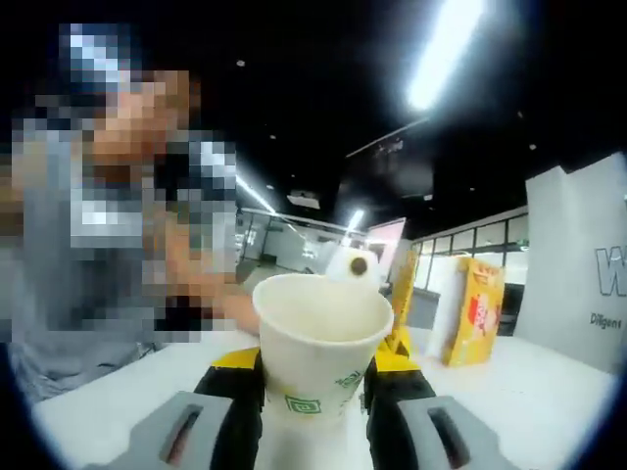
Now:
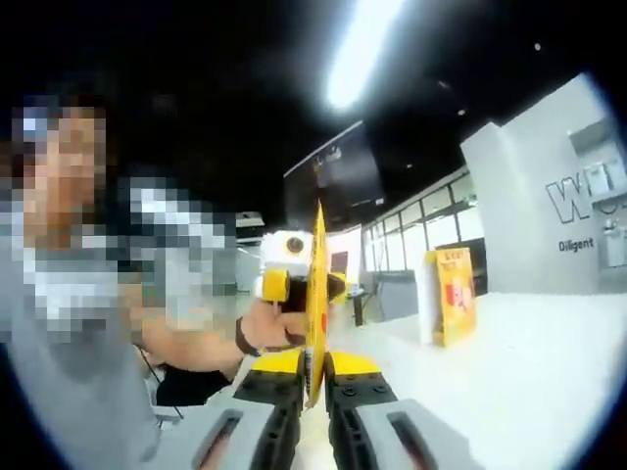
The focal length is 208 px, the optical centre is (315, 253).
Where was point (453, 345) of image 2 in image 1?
[458, 367]
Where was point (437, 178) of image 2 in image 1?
[497, 211]
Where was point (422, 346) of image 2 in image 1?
[426, 358]
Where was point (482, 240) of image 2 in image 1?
[522, 287]
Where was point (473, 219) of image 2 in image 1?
[520, 265]
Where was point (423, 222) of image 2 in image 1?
[472, 253]
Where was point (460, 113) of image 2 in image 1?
[532, 147]
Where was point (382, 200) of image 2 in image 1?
[431, 196]
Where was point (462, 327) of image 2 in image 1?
[475, 352]
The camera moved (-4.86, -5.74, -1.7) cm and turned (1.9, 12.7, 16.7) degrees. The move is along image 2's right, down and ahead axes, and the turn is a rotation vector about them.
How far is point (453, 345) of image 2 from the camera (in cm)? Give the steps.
Match in image 1: (458, 367)
Lens distortion: too large to triangulate
Estimated depth ≈ 39.7 cm
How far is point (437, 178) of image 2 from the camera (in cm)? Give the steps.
Match in image 1: (497, 211)
Lens distortion: too large to triangulate
Estimated depth ≈ 345.3 cm
